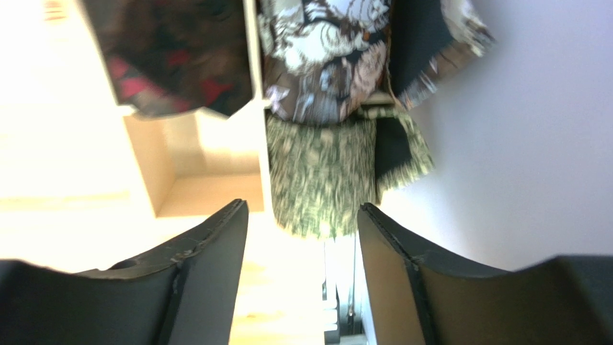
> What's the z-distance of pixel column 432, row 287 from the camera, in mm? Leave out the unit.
61
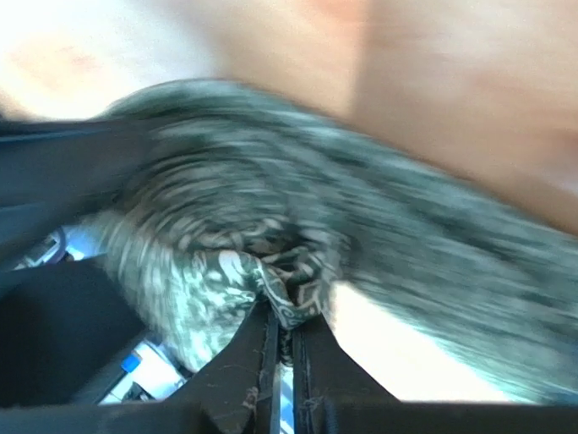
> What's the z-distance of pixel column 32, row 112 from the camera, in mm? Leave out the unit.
346
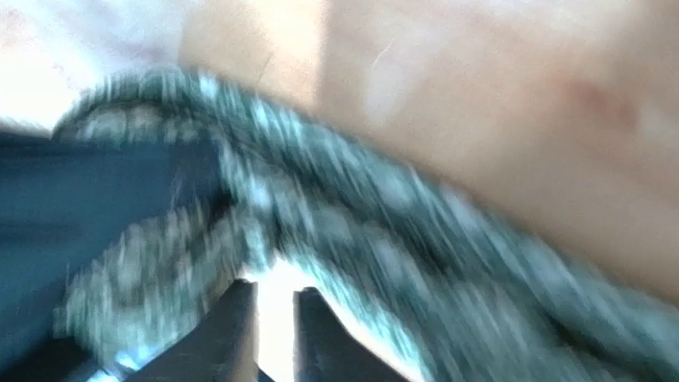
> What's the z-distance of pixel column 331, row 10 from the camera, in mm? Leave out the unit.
98
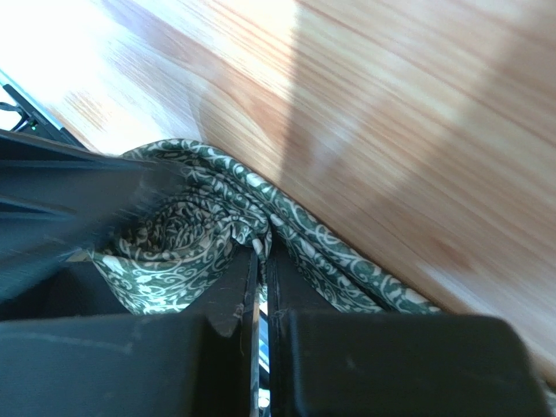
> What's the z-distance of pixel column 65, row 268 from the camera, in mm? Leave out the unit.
183
